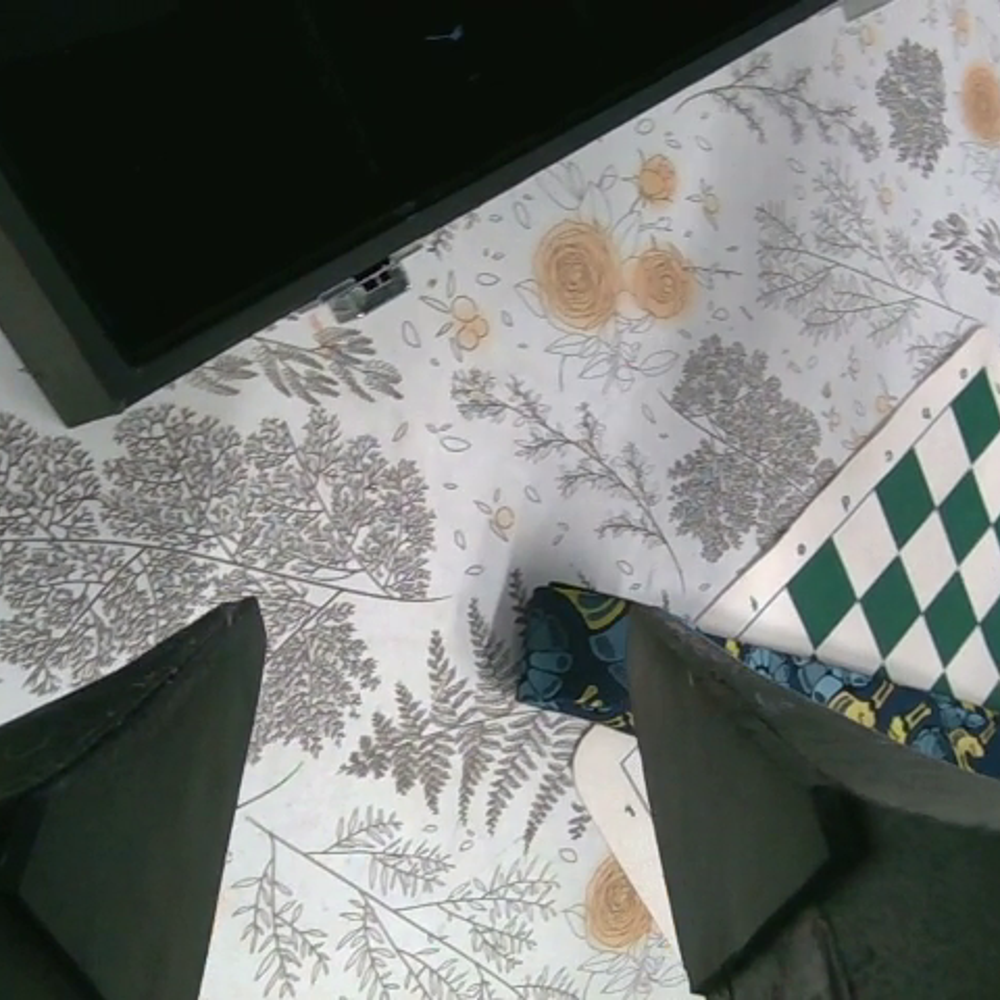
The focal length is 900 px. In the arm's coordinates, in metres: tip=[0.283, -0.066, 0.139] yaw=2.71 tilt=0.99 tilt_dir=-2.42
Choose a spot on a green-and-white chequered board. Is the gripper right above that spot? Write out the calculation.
Green-and-white chequered board: at (911, 582)
Where the gripper would land: (210, 571)
Gap right in the picture ≈ 0.340 m
Gap up in the picture ≈ -0.017 m
Picture right, in the arm's axes = (cos(yaw), sin(yaw)) = (cos(2.71), sin(2.71)) = (-0.908, 0.418)
Picture up, in the arm's axes = (-sin(yaw), cos(yaw)) = (-0.418, -0.908)
Move = gap right × picture right + gap up × picture up = 0.340 × (-0.908, 0.418) + (-0.017) × (-0.418, -0.908) = (-0.302, 0.158) m
Target = tip + move = (0.283, -0.066) + (-0.302, 0.158) = (-0.019, 0.092) m
Length of the move = √((-0.302)² + 0.158²) = 0.341 m
Lined up (within 0.02 m)? 0.341 ≥ 0.02, so no
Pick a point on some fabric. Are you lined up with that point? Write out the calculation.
Fabric: at (953, 730)
Where the gripper would land: (210, 571)
Gap right in the picture ≈ 0.361 m
Gap up in the picture ≈ -0.090 m
Picture right, in the arm's axes = (cos(yaw), sin(yaw)) = (cos(2.71), sin(2.71)) = (-0.908, 0.418)
Picture up, in the arm's axes = (-sin(yaw), cos(yaw)) = (-0.418, -0.908)
Move = gap right × picture right + gap up × picture up = 0.361 × (-0.908, 0.418) + (-0.090) × (-0.418, -0.908) = (-0.290, 0.233) m
Target = tip + move = (0.283, -0.066) + (-0.290, 0.233) = (-0.007, 0.167) m
Length of the move = √((-0.290)² + 0.233²) = 0.372 m
Lined up (within 0.02 m)? 0.372 ≥ 0.02, so no
